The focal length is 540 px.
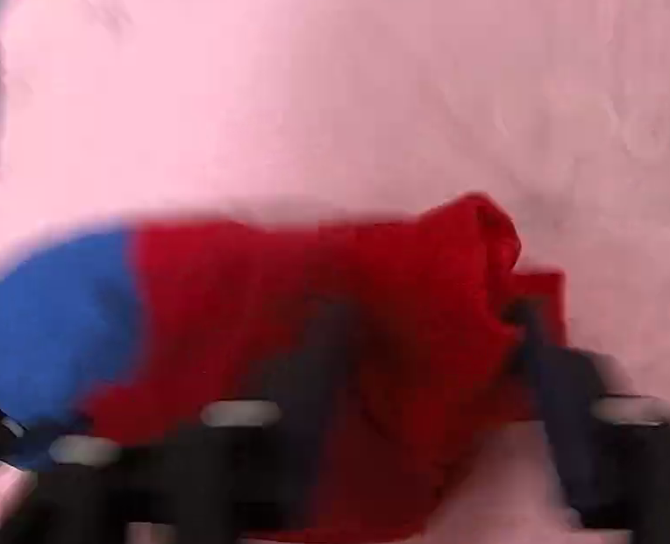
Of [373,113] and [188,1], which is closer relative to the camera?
[373,113]

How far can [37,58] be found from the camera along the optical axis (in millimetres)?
603

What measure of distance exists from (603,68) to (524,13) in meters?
0.050

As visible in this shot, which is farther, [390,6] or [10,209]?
[10,209]

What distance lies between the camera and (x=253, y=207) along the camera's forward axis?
0.308 metres

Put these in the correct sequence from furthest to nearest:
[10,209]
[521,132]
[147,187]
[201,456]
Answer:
1. [10,209]
2. [147,187]
3. [521,132]
4. [201,456]

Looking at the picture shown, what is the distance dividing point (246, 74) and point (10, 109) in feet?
1.757

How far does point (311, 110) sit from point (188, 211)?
113 mm

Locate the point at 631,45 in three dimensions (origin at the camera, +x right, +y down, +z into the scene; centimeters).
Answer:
(12.1, -9.1, 18.3)

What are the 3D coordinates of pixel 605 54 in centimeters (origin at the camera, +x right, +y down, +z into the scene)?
(11.1, -8.8, 18.9)

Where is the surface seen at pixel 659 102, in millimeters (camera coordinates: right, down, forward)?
(125, -63, 174)

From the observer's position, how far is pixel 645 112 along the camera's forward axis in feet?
0.582

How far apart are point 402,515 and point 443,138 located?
0.524 feet

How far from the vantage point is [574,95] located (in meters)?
0.196

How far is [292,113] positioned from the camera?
298mm

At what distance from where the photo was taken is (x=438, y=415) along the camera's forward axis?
0.138 m

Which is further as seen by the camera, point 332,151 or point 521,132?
point 332,151

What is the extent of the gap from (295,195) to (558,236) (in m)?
0.143

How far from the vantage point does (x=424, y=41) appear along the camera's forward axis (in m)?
0.248

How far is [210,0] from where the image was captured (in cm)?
37.3

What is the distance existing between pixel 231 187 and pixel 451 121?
147 millimetres

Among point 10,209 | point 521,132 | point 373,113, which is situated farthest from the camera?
point 10,209

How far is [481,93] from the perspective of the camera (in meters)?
0.224
